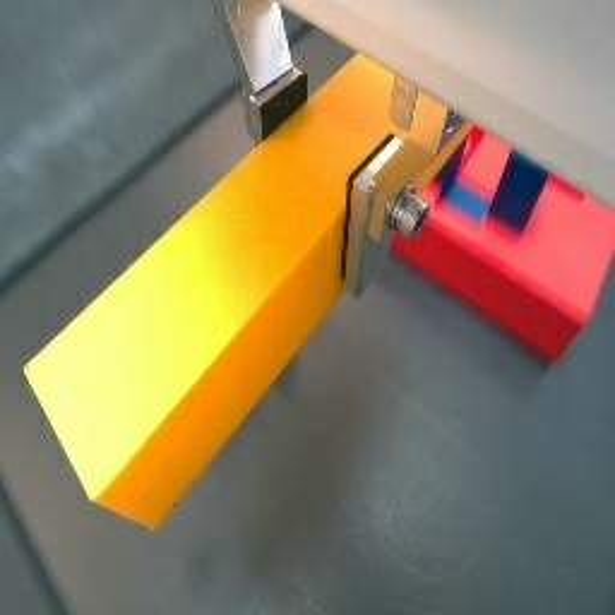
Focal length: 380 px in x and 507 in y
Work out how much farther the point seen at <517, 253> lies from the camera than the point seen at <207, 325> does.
0.199 m
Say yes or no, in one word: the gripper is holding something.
Yes
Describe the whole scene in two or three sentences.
A metal gripper holds a long yellow-orange block between its two fingers above a dull grey surface. Behind it sits a red object with dark blue and lighter blue areas on it. A pale, out-of-focus part covers the upper right corner of the view.
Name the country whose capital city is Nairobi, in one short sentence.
Nairobi is the capital of Kenya.
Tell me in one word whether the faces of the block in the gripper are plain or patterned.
Plain
